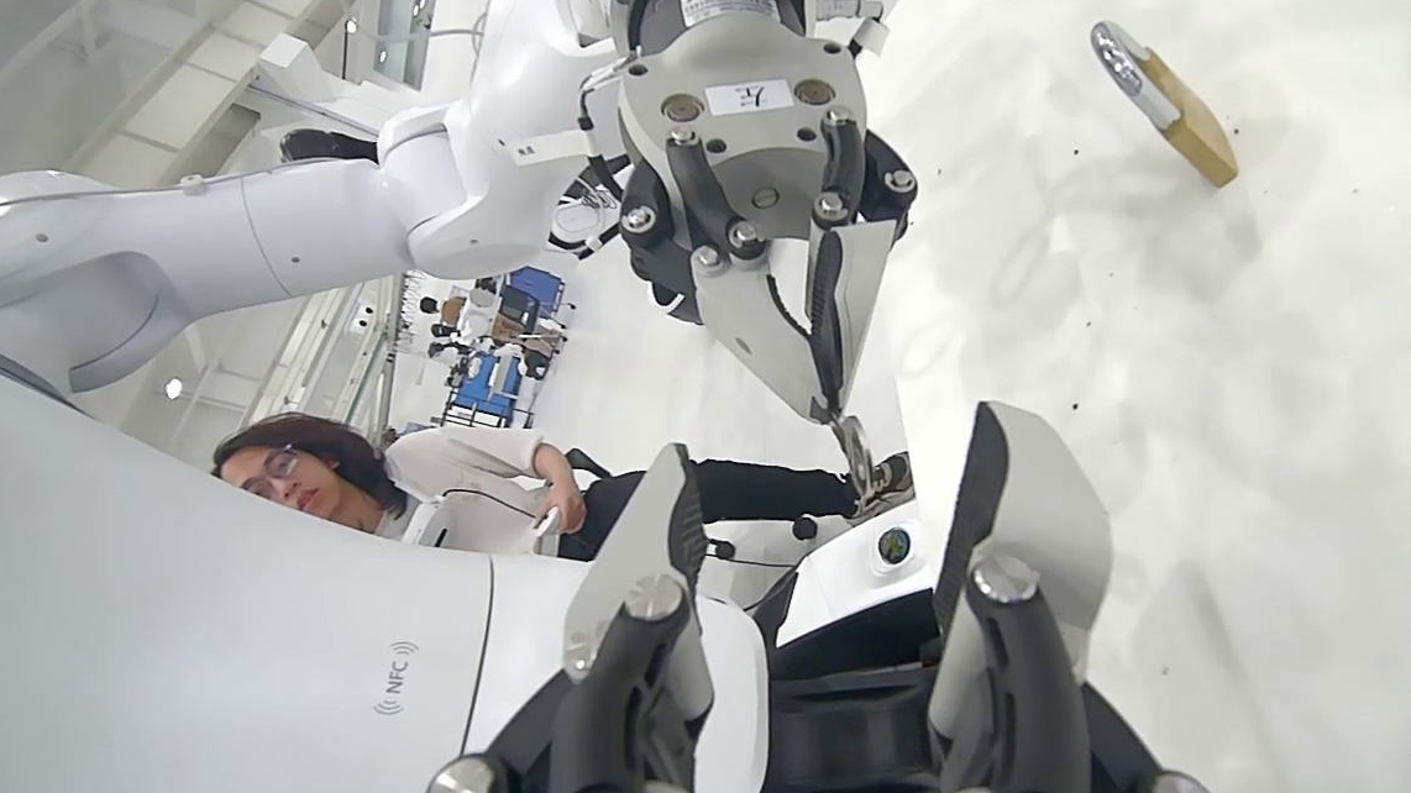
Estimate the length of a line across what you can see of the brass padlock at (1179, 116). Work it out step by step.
Actual size ≈ 6.8 cm
Edges: (1097, 23), (1234, 177)
Size in pixels = √((1234 − 1097)² + (177 − 23)²) = 206 px
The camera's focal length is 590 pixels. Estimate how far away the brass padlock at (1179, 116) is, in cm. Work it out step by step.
Depth = focal length × actual size / size in pixels = 590 × 6.8 / 206 = 19.5 cm
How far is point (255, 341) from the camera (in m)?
3.780
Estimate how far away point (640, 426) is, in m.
2.880
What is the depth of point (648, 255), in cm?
17.1
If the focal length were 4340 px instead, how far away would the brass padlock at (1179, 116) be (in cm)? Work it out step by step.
Depth = focal length × actual size / size in pixels = 4340 × 6.8 / 206 = 143.3 cm
